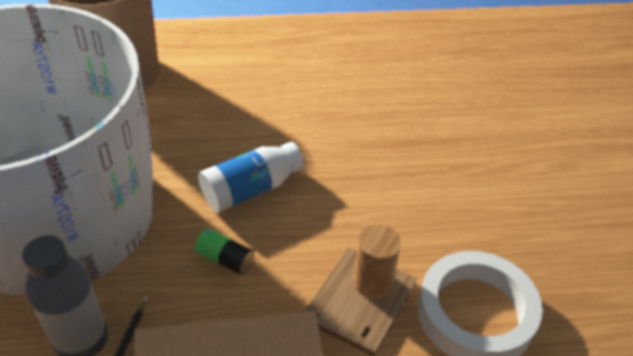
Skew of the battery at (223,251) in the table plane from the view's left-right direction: 30 deg
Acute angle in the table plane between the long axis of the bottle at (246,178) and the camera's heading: 55 deg
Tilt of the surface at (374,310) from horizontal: 0 deg
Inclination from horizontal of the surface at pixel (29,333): 0 deg
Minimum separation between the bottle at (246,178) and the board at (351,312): 100 mm
